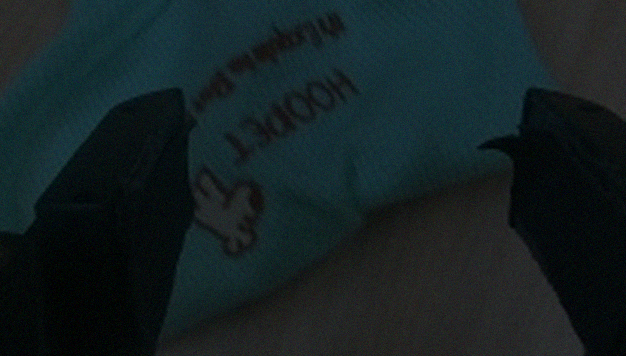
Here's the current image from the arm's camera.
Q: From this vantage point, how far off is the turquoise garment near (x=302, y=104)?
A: Around 17 cm.
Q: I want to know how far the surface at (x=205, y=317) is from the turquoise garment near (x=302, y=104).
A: Just about 6 cm.
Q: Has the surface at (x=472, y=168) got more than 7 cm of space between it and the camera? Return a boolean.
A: true
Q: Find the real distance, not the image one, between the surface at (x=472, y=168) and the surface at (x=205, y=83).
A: Estimated: 7 cm.
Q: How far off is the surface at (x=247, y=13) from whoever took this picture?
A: Around 18 cm.
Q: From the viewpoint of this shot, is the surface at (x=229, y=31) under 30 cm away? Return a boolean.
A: true
